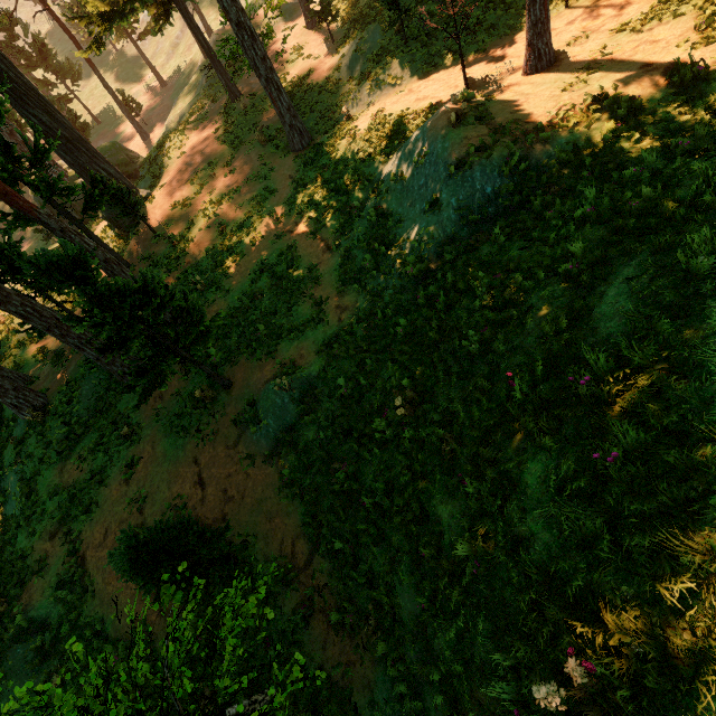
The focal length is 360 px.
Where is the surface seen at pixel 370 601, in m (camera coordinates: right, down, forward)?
(0.26, 4.99, 7.34)

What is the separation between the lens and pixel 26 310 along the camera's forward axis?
11023 millimetres

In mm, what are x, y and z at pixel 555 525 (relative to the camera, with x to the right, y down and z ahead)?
(1977, 1674, 3584)

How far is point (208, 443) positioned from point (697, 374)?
11.7 meters

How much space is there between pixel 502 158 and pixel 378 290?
185 inches

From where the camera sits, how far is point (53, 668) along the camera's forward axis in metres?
9.21

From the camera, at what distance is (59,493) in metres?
12.2

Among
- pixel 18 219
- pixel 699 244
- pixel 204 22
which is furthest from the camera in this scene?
pixel 204 22

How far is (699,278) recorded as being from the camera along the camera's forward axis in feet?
11.5

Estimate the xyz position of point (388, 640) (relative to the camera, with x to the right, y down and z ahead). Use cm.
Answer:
(56, 518, 656)

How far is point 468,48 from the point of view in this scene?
14938 millimetres

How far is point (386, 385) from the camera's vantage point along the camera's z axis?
866 cm

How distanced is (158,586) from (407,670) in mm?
5061

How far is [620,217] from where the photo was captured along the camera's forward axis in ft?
18.4

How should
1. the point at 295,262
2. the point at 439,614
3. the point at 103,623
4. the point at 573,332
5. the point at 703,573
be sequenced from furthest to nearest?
the point at 295,262 > the point at 103,623 > the point at 439,614 > the point at 573,332 > the point at 703,573

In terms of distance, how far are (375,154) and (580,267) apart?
38.7ft

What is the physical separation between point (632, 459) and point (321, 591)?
7.54m

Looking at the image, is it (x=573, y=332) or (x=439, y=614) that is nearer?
(x=573, y=332)

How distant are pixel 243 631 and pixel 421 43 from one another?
74.4 feet

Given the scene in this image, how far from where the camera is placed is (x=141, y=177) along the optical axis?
91.3 ft

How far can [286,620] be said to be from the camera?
8242 millimetres

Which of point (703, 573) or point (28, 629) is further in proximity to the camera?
point (28, 629)
